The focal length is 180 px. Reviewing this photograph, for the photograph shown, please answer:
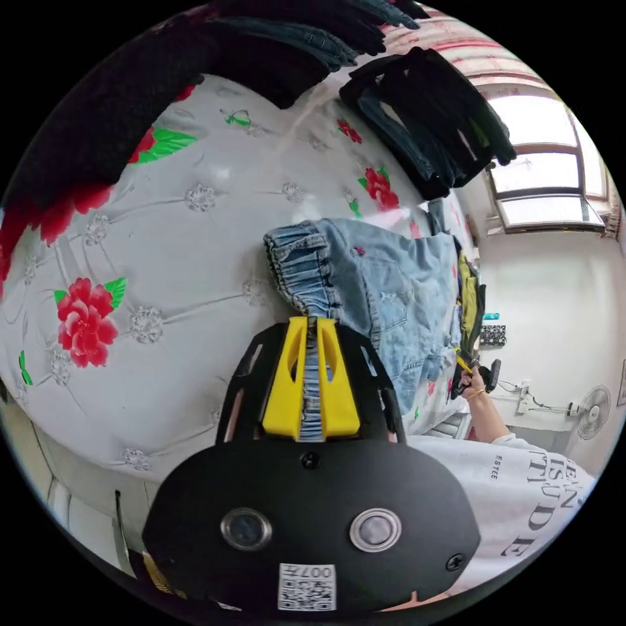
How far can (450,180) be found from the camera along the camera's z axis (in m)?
0.363

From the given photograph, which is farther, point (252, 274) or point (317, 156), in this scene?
point (317, 156)

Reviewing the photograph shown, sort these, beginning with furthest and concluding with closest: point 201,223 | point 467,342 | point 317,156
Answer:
1. point 467,342
2. point 317,156
3. point 201,223

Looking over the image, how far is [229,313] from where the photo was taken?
0.562ft

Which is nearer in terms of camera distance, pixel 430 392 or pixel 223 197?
pixel 223 197

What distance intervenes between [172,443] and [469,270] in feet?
4.467

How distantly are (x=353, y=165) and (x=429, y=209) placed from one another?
1.451 feet

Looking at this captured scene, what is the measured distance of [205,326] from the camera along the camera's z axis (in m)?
0.157

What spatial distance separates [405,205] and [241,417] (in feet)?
1.851

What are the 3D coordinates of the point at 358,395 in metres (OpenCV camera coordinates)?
(0.019, 0.033, 0.072)

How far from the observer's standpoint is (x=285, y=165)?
0.201m

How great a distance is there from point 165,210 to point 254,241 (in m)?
0.103

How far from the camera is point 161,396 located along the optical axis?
0.125 m

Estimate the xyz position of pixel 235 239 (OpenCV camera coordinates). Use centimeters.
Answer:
(-8.4, -8.2, 17.1)

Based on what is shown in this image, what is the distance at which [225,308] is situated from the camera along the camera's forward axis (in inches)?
6.64

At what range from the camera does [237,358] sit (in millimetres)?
174

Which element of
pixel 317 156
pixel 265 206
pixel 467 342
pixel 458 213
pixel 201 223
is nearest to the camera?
pixel 201 223

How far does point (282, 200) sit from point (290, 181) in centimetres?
3.8

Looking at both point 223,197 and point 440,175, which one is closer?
point 223,197

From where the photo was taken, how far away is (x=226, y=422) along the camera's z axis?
0.197ft

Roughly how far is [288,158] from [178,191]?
0.161 m

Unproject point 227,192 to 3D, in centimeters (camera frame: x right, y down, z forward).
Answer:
(-9.7, -13.8, 16.1)

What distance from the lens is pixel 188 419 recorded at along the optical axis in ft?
0.449
